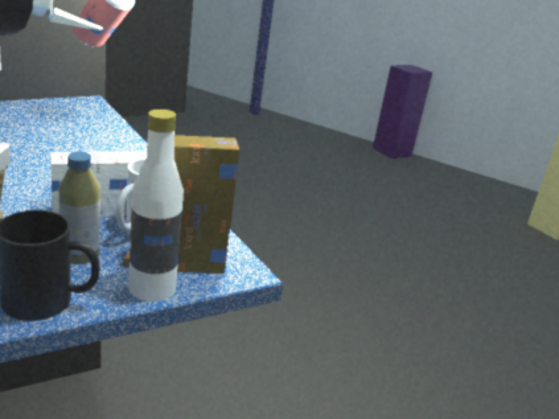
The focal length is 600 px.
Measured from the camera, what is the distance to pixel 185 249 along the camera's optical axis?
77.5 cm

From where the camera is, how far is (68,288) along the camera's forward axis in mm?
679

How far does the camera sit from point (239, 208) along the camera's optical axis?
2.898 m

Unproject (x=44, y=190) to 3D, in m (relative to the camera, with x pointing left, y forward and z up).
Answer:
(0.384, 0.936, 0.030)

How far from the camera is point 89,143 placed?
1.138 metres

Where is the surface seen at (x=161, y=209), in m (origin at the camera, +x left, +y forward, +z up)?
(0.134, 0.670, 0.000)

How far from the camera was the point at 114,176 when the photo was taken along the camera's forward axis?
34.06 inches

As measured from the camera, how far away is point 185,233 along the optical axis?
76.4cm

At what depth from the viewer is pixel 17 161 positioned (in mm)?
1019

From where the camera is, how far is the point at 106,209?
0.886 metres

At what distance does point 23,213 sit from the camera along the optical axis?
673mm
